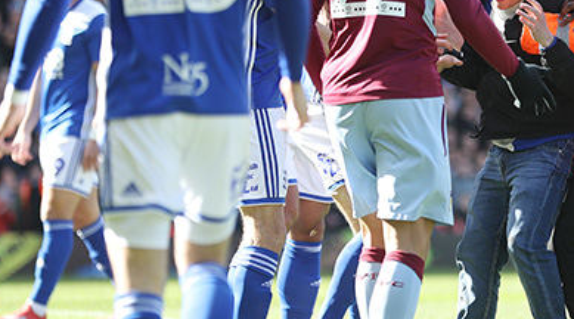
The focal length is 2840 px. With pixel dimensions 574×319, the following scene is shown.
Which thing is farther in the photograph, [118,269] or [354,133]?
[354,133]

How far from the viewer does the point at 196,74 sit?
8.52 m

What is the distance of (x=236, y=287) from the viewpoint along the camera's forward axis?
1338 cm

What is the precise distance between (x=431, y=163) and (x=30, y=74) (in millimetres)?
2990

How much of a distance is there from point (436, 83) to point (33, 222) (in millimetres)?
26368

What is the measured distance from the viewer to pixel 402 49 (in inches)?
443

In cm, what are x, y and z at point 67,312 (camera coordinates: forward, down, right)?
(2459, 132, -190)

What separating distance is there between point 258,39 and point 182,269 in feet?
16.9

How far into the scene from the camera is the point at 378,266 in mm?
11868

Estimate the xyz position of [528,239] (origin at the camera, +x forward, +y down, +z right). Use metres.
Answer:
(12.60, 0.36, 1.08)

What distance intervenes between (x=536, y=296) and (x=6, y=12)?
98.7 ft

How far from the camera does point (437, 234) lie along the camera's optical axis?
131 ft

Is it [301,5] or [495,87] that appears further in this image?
[495,87]

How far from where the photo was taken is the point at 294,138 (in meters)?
14.6

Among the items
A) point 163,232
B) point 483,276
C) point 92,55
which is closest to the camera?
point 163,232

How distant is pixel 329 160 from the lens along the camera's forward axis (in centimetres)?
1442

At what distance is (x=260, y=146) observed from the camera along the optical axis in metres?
13.3

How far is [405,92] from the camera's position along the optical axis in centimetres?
1114

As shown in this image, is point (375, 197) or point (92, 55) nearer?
point (375, 197)

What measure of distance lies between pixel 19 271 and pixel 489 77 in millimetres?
23595

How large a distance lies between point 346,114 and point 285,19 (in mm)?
2284

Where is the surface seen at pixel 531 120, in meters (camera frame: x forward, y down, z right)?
(12.96, -0.18, 1.12)

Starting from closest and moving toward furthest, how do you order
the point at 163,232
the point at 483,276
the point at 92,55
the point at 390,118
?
the point at 163,232 < the point at 390,118 < the point at 483,276 < the point at 92,55
